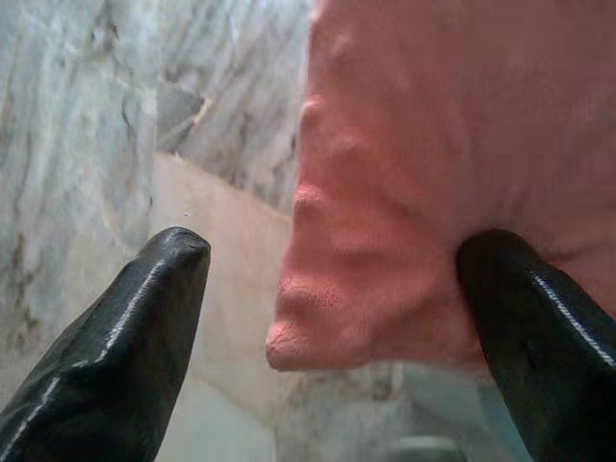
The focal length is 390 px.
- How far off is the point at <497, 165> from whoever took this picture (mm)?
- approximately 96 mm
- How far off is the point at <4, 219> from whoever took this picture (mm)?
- approximately 655 mm
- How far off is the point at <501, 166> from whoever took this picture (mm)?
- approximately 96 mm
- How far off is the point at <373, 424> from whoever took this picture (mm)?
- approximately 406 mm
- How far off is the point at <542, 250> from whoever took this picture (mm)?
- approximately 97 mm
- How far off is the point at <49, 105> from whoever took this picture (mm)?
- approximately 704 mm
